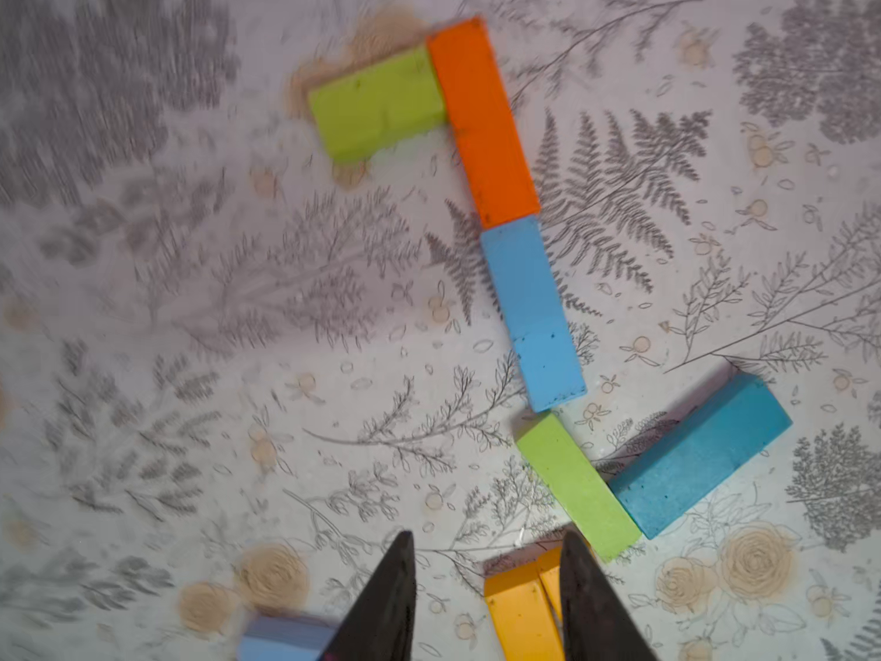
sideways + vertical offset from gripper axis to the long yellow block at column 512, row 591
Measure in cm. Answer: 1.1 cm right, 11.3 cm down
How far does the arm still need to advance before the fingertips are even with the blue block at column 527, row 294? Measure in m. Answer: 0.112 m
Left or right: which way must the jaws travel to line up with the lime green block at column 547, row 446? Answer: right
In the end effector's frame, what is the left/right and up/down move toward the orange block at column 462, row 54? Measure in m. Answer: 0.014 m left, 0.111 m up
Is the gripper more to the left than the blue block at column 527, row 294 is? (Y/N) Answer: Y
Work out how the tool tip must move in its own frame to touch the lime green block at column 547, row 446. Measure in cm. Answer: 2.8 cm right, 5.0 cm down, 8.5 cm forward
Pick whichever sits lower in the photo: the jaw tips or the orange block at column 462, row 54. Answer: the jaw tips
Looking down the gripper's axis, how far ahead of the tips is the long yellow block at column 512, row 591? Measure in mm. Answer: 56 mm
